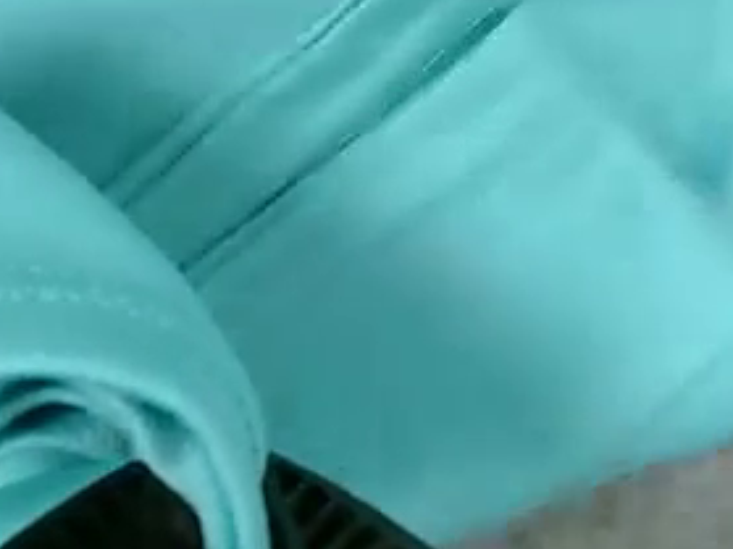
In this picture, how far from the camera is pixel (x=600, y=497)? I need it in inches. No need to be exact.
About 9 inches from the camera.
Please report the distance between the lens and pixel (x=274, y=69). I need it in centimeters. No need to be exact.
Maybe 20 centimeters.
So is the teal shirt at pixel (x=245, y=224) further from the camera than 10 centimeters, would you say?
Yes
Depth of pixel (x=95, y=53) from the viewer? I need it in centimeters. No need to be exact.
Close to 19 centimeters.
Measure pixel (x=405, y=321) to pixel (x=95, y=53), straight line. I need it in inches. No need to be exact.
Around 3 inches.
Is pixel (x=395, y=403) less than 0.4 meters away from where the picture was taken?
Yes
